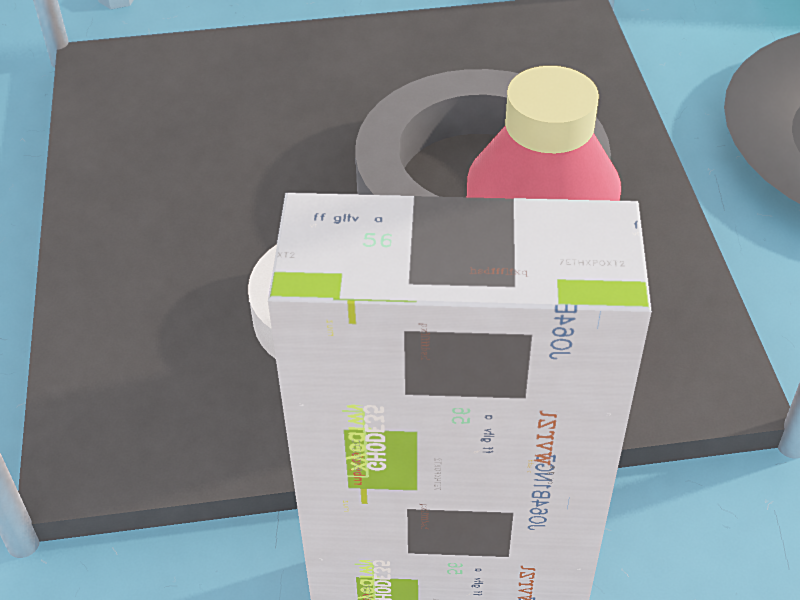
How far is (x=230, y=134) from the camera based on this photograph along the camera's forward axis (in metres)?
0.586

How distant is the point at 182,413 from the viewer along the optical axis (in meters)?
0.473

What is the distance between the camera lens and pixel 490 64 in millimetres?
620

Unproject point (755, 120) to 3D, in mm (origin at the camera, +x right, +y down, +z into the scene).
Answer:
(175, -88, 589)

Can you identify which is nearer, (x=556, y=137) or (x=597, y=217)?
(x=597, y=217)

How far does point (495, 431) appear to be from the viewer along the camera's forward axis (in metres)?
0.317

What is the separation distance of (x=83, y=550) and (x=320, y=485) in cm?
14.8

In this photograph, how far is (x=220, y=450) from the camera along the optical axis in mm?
461

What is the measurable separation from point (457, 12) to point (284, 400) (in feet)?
1.283

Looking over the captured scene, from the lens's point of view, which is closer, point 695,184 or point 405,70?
point 695,184

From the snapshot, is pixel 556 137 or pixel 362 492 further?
pixel 556 137

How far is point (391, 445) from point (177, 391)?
179 mm

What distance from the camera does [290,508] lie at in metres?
0.456

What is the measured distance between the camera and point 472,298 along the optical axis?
11.08 inches

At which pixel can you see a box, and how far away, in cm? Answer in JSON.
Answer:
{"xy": [456, 388], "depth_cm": 30.4}

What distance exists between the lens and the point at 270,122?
23.30 inches

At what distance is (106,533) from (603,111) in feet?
1.029

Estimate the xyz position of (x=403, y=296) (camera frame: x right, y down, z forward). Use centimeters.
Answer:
(0.1, -0.1, 28.2)
